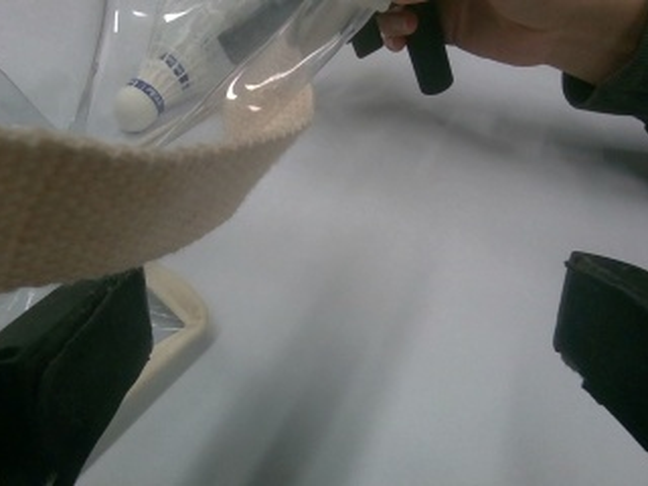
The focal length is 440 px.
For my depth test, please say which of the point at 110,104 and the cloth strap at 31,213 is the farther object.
point at 110,104
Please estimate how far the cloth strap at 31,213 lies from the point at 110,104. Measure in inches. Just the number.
10.0
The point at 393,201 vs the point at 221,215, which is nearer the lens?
point at 221,215
